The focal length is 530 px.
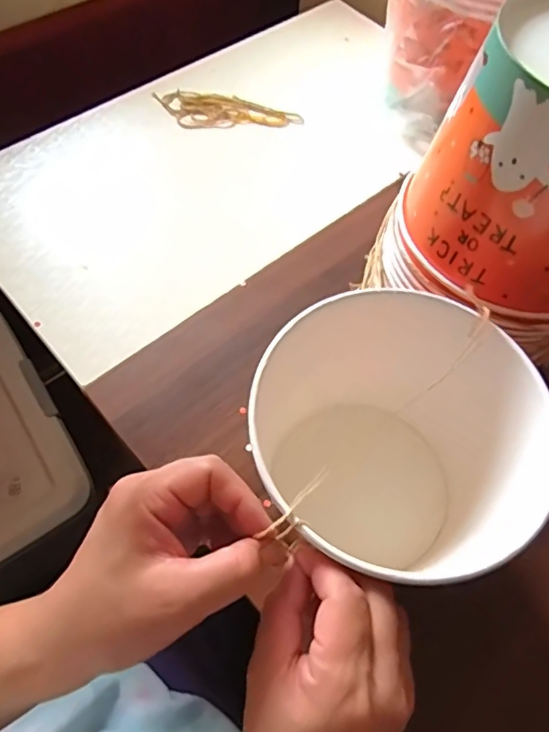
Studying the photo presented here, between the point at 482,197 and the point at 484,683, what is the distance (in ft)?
1.014

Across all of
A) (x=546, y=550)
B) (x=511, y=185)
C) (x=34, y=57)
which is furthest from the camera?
(x=34, y=57)

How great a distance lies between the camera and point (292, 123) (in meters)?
0.603

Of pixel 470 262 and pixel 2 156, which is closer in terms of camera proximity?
pixel 470 262

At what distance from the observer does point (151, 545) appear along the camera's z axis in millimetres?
232

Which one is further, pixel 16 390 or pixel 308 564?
pixel 16 390

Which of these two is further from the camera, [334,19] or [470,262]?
[334,19]

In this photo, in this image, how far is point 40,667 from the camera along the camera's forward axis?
8.92 inches

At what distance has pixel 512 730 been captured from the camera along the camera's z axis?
33.4 cm

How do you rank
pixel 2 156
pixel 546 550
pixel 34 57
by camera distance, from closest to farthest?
pixel 546 550, pixel 2 156, pixel 34 57

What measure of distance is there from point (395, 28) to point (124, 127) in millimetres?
309

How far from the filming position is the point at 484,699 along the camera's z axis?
0.343m

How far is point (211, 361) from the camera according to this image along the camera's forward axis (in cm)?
44.1

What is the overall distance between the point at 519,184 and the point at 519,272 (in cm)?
6.0

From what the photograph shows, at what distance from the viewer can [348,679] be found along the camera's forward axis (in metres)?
0.213

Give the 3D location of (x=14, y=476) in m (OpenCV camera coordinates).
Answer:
(-0.394, 0.167, 0.806)

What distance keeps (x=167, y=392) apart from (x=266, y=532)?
20.6 cm

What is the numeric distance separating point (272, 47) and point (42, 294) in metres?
0.455

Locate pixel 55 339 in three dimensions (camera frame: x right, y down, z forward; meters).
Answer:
(-0.183, -0.022, 0.445)

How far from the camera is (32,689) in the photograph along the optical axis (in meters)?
0.227

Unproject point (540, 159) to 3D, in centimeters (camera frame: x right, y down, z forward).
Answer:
(13.9, -10.8, 27.9)

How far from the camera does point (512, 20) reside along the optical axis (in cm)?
29.8

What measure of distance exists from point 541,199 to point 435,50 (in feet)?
0.982
